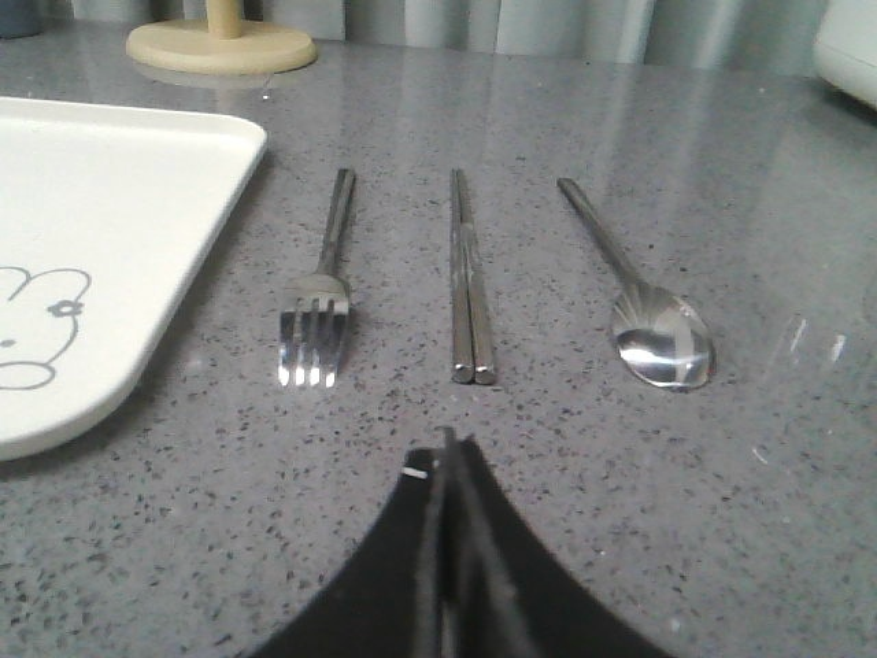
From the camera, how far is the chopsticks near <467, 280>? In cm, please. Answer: 27.7
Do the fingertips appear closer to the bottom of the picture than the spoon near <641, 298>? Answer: yes
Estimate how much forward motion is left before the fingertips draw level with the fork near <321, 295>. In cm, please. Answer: 12.6
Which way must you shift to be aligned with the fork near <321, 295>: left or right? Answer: left
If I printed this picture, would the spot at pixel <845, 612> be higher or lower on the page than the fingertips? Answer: lower
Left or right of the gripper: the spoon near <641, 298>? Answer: right
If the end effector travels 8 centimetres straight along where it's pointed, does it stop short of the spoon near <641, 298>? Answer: yes
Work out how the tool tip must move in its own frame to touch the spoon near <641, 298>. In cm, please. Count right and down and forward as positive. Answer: (8.0, 2.0, 16.3)
